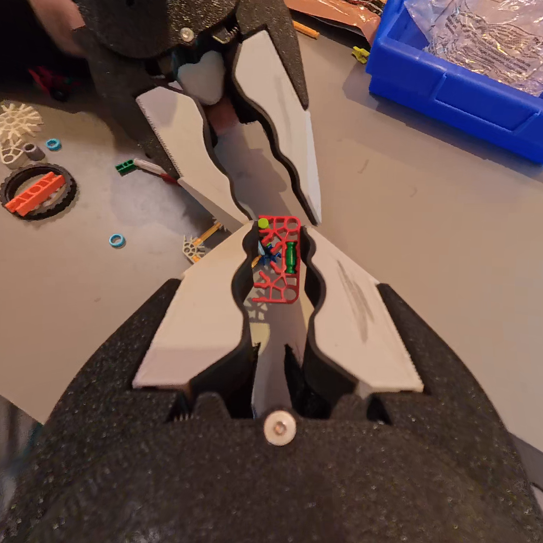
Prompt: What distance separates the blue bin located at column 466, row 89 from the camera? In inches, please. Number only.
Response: 8.0

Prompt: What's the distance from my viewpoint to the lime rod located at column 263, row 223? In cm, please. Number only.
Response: 14.6

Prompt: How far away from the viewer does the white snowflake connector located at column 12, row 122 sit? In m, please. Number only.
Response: 0.214

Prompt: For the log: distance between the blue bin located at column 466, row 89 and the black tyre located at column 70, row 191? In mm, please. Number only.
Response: 313

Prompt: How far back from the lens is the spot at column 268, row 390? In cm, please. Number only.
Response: 16.4

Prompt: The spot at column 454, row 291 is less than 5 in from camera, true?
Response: No.

